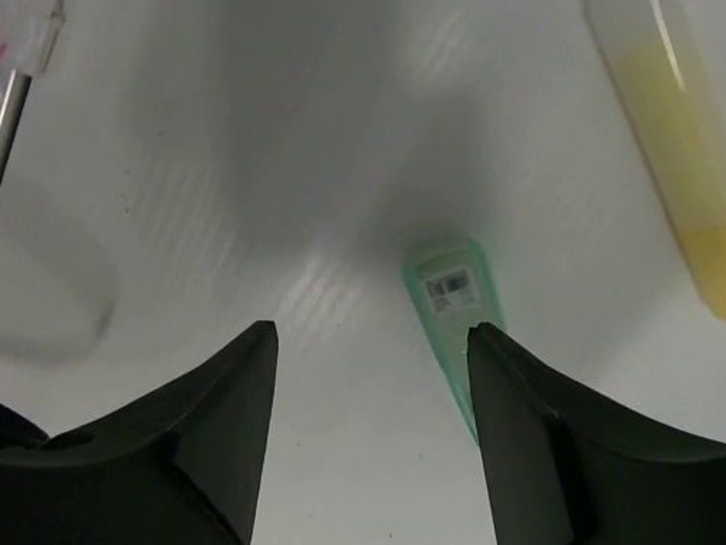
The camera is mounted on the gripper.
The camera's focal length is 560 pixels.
Operator: Were the wrist camera rolled upside down about its lens axis, would the yellow marker at [635, 15] show up to the left or right of the pale green marker at [448, 273]?
Robot: left
Operator: Horizontally speaking, is the yellow marker at [635, 15] between the pale green marker at [448, 273] and the right edge of the image?
Robot: yes
